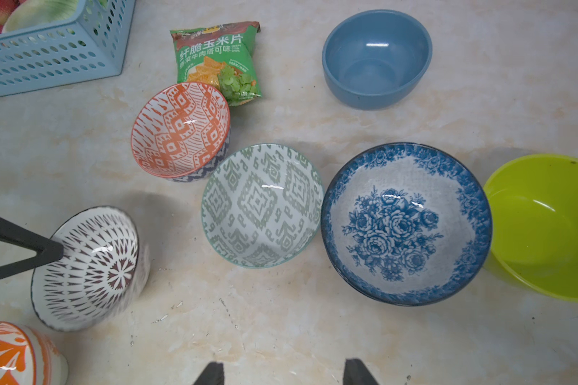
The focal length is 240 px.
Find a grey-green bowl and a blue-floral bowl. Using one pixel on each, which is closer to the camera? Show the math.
Grey-green bowl: at (262, 206), depth ≈ 26.3 cm
Blue-floral bowl: at (407, 222), depth ≈ 21.7 cm
Depths: 21.7 < 26.3
Answer: blue-floral bowl
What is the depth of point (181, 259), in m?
0.278
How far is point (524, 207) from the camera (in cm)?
22.6
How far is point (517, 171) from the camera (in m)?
0.209
